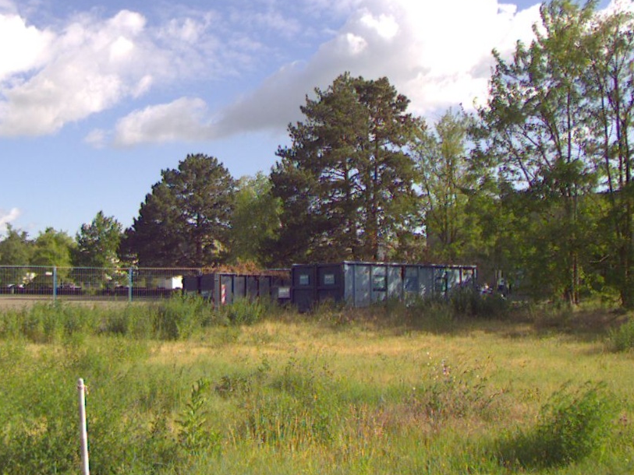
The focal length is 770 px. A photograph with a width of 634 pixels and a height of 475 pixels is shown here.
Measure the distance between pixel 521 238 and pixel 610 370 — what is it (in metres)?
16.1

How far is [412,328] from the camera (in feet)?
61.6

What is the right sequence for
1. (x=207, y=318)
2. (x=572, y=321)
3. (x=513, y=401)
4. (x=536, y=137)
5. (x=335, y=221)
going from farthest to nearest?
(x=335, y=221) > (x=536, y=137) > (x=572, y=321) > (x=207, y=318) > (x=513, y=401)

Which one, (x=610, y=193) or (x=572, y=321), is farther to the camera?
(x=610, y=193)

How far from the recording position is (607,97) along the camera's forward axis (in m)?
26.4

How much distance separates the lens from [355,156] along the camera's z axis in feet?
211

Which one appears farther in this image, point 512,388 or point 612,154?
point 612,154

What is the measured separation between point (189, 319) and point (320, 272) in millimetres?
8068

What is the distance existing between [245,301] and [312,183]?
43.0m

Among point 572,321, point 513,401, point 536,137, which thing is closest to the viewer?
point 513,401

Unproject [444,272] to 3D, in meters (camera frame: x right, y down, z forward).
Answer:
(4.30, 1.20, 27.74)

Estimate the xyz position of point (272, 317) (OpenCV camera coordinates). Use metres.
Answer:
(-1.18, 2.00, 20.01)

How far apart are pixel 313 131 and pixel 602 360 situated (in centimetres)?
5597

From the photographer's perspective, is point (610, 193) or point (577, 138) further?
point (610, 193)

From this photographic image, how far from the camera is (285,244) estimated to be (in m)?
66.3

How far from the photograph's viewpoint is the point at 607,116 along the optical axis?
85.8 feet

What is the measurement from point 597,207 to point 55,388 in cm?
2253

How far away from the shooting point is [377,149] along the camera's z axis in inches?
2562

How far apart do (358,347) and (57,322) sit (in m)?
6.25

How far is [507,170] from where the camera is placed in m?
29.9

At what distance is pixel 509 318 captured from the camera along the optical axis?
22088 millimetres

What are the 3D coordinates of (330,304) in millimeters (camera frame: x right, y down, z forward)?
(316, 1807, 22005)

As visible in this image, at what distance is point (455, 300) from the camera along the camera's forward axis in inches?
984
